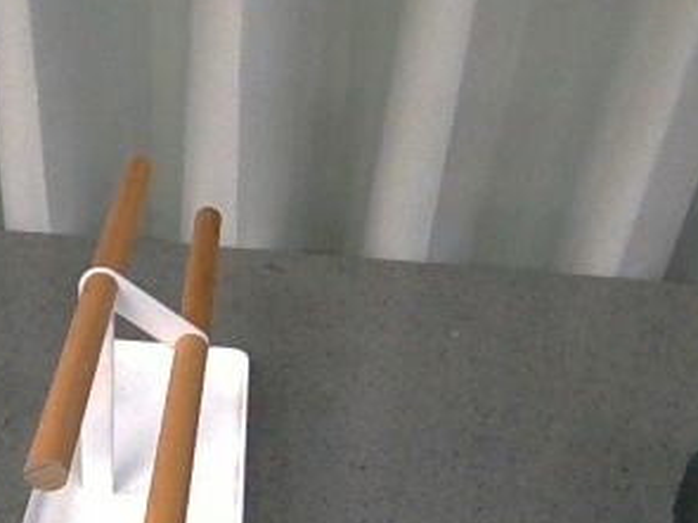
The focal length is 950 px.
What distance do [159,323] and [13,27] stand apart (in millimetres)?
304

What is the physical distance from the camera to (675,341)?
0.70 meters

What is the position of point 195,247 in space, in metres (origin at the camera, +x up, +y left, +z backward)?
(0.007, 0.081, -0.489)

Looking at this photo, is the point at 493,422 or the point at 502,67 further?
the point at 502,67

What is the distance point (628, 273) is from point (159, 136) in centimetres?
37.1

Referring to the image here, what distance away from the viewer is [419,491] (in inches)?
20.37

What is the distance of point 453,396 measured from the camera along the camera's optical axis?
0.60 metres

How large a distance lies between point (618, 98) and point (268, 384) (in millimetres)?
326

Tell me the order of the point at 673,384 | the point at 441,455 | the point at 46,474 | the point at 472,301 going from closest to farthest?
the point at 46,474 < the point at 441,455 < the point at 673,384 < the point at 472,301

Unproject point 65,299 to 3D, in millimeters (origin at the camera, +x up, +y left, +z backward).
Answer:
(-26, 195, -631)

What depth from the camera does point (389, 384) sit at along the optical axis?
59.8 centimetres

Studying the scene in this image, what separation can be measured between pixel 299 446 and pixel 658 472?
20.5 cm

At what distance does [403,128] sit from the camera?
2.231ft

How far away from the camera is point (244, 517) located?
479 mm

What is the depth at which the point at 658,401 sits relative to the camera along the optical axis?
627 mm

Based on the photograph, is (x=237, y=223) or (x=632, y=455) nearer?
(x=632, y=455)

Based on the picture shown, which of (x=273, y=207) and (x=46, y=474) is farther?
(x=273, y=207)

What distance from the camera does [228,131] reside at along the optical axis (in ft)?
2.17

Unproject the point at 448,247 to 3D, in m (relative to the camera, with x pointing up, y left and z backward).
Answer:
(0.010, -0.073, -0.742)

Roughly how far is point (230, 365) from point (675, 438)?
0.27 meters

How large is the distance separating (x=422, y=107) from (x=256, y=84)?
0.377ft

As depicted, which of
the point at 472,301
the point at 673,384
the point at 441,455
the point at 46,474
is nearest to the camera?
the point at 46,474

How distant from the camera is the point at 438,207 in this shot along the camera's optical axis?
2.348 feet
